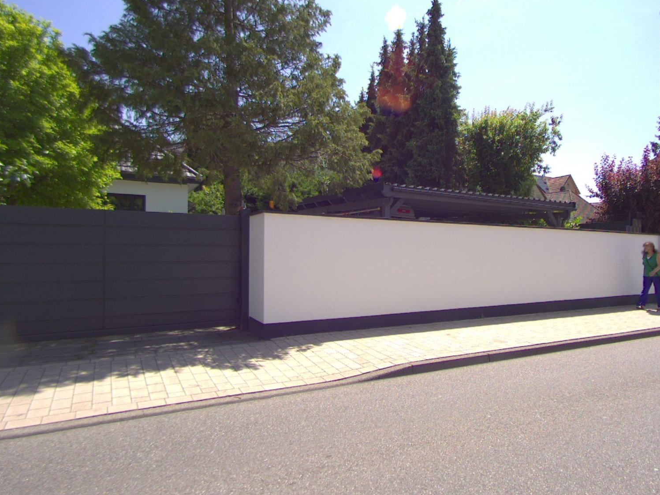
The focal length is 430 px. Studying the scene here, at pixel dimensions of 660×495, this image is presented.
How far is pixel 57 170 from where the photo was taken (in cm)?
1317

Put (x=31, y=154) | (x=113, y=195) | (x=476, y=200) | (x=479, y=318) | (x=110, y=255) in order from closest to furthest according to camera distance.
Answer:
1. (x=110, y=255)
2. (x=479, y=318)
3. (x=476, y=200)
4. (x=31, y=154)
5. (x=113, y=195)

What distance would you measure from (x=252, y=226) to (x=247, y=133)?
4.55 feet

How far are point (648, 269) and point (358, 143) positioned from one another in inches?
318

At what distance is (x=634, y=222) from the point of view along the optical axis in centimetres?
1194

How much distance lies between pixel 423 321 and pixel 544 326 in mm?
2179

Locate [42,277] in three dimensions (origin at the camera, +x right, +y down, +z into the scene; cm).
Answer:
(-387, 38, 615)

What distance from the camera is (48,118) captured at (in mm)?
12339

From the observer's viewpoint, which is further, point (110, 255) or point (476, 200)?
point (476, 200)

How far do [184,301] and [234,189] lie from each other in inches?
111

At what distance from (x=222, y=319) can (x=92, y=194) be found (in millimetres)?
9357

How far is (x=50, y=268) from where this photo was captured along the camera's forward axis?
6.18 metres

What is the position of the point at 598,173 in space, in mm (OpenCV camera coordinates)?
(9245, -2465, 14334)

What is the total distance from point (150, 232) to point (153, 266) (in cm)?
48

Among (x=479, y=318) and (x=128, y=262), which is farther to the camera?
(x=479, y=318)

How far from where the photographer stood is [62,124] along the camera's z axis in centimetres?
1332

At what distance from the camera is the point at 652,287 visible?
10.5 m

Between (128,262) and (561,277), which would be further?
(561,277)

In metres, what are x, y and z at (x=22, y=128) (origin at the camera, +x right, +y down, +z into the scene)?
(-7.65, -2.85, 11.42)

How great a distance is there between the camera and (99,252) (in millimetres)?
6456

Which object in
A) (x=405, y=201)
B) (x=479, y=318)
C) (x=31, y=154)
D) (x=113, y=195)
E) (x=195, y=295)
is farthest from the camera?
(x=113, y=195)

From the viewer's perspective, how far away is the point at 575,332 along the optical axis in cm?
718

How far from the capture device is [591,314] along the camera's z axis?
8901 mm
